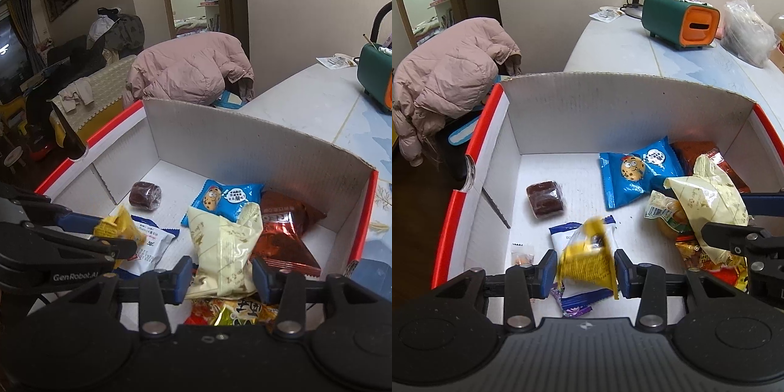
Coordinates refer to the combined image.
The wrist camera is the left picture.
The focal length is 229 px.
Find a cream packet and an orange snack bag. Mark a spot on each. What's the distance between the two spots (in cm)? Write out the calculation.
Cream packet: pixel (224, 244), depth: about 15.5 cm
Orange snack bag: pixel (236, 312), depth: about 14.9 cm
Difference across the image: about 4.9 cm
Depth difference = 15.5 - 14.9 = 0.6 cm
Straight-line distance = sqrt(difference across the image^2 + depth difference^2) = sqrt(4.9^2 + 0.6^2) = 4.9 cm
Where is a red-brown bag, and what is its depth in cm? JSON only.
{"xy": [283, 232], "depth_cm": 18.6}
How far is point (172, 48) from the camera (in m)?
0.767
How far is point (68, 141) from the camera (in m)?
1.359
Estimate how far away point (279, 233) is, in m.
0.187
